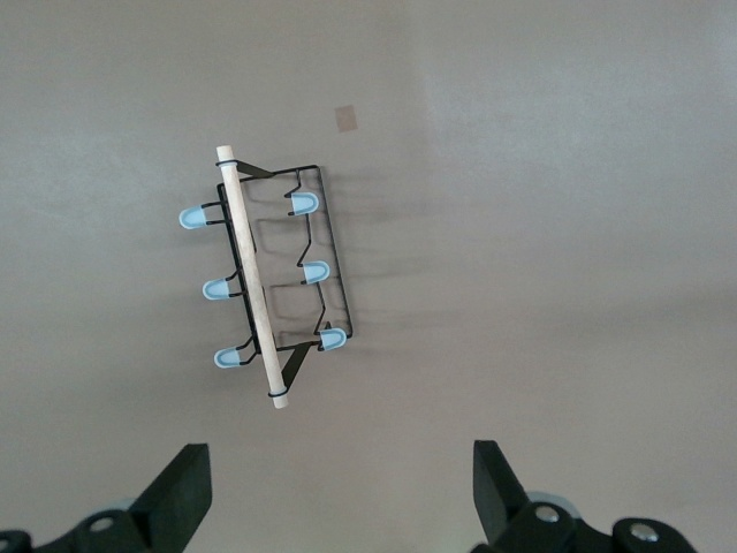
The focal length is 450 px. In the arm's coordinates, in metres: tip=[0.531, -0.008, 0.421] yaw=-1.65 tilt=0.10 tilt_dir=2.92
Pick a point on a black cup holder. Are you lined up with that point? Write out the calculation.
Black cup holder: pixel (251, 270)
Going straight down, the gripper lands at: (368, 269)
Offset right in the picture ≈ -0.103 m
Offset up in the picture ≈ 0.029 m
Picture right, in the arm's axes = (cos(yaw), sin(yaw)) = (cos(-1.65), sin(-1.65)) = (-0.079, -0.997)
Picture up, in the arm's axes = (-sin(yaw), cos(yaw)) = (0.997, -0.079)
Move = offset right · picture right + offset up · picture up = -0.103 · (-0.079, -0.997) + 0.029 · (0.997, -0.079) = (0.037, 0.100) m
Goal = tip + move = (0.531, -0.008) + (0.037, 0.100) = (0.568, 0.092) m
Distance to move = √(0.037² + 0.100²) = 0.107 m
Lined up (within 0.02 m)? 0.107 ≥ 0.02, so no
